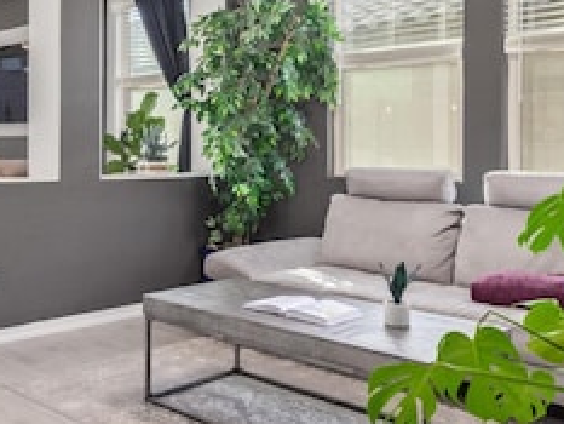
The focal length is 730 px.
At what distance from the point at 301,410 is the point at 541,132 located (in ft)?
6.85

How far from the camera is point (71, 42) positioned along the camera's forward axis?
166 inches

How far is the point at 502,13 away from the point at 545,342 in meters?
3.38

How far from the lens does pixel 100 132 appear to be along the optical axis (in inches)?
176

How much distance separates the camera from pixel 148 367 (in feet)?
10.3

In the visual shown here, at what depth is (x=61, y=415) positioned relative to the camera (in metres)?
2.99

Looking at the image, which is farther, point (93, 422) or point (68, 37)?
point (68, 37)

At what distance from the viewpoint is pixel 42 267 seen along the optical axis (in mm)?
4200

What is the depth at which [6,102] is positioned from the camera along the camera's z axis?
699cm

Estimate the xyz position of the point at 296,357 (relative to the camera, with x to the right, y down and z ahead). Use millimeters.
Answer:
(26, 492, 2667)

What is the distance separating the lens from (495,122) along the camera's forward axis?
4358 mm

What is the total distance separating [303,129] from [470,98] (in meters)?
0.98

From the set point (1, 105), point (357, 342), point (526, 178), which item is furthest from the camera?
point (1, 105)

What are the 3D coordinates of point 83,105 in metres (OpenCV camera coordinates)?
(-1.22, -0.65, 4.32)

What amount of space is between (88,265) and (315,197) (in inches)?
63.7

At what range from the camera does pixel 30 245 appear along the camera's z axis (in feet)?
13.5

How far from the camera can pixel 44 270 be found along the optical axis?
13.8ft

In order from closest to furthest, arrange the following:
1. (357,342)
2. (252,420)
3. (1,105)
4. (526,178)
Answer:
(357,342) < (252,420) < (526,178) < (1,105)

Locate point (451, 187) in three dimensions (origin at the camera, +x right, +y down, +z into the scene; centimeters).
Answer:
(89, -15, 437)

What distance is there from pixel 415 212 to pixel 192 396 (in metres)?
1.69

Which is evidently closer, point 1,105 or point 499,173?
point 499,173

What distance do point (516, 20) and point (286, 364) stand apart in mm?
2223

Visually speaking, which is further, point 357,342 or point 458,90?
point 458,90
